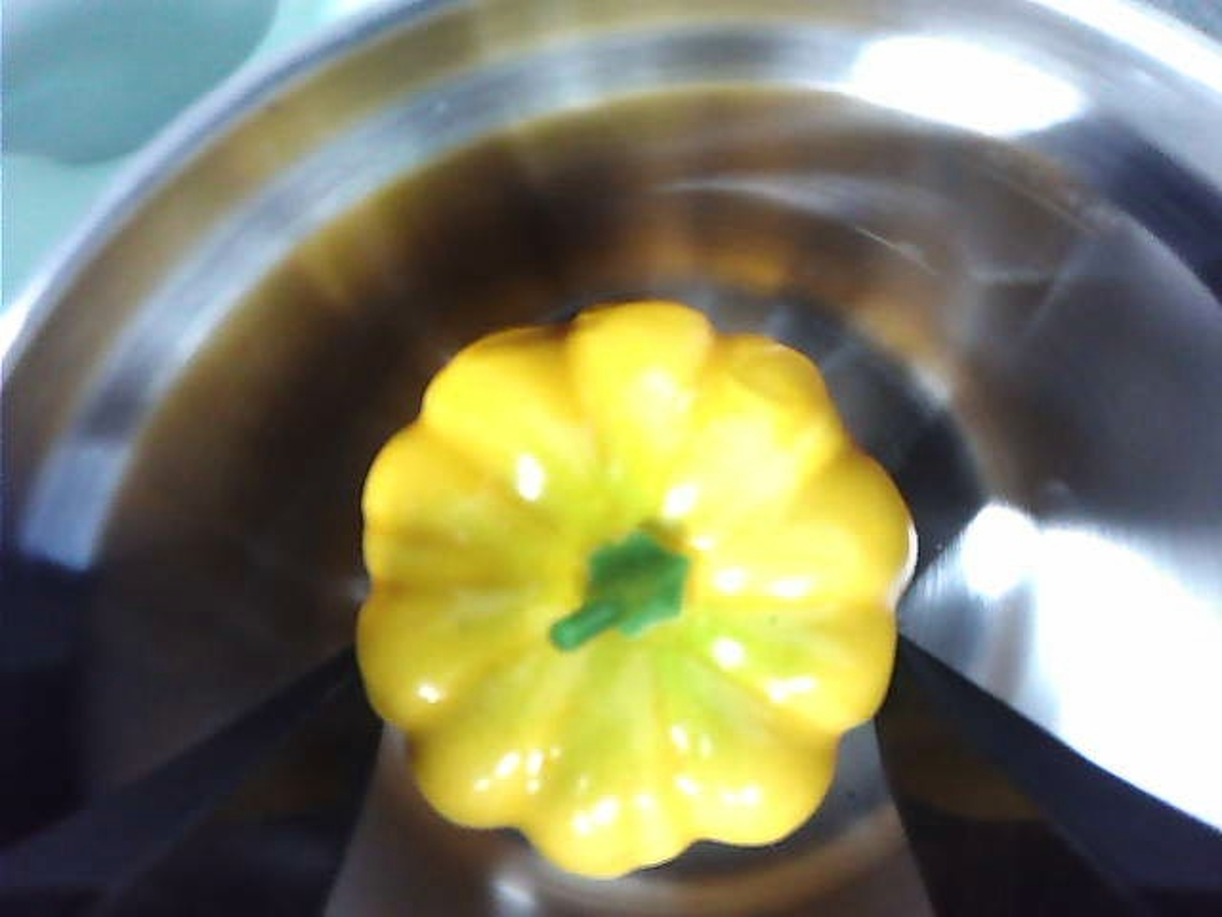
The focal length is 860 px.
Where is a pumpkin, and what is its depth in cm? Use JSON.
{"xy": [634, 583], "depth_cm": 10.3}
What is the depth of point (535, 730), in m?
0.102
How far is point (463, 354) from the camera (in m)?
0.108
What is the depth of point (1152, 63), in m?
0.089
